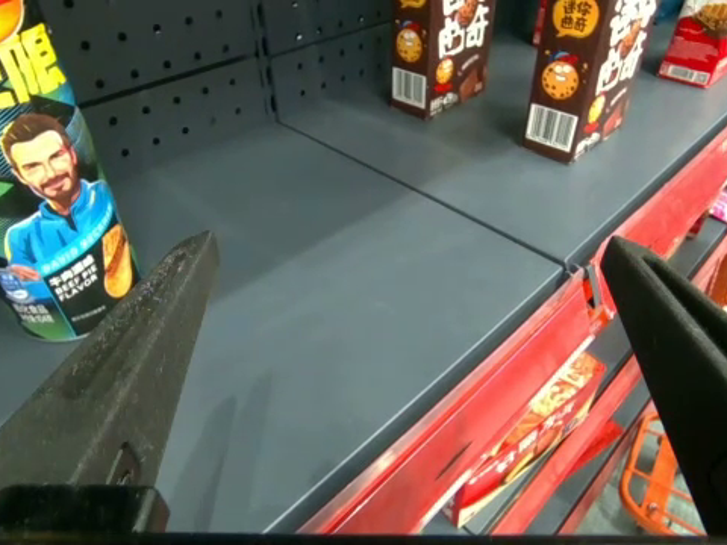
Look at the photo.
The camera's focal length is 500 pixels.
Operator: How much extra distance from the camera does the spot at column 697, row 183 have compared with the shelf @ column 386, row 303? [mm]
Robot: Around 111 millimetres
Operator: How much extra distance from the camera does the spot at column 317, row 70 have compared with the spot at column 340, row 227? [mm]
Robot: Around 153 millimetres
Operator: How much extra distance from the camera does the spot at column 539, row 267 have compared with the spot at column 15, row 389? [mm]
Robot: Around 56 millimetres
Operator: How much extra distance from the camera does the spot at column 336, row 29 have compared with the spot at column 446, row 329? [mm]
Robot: Around 218 millimetres
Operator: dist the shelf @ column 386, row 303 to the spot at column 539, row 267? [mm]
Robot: Around 91 millimetres
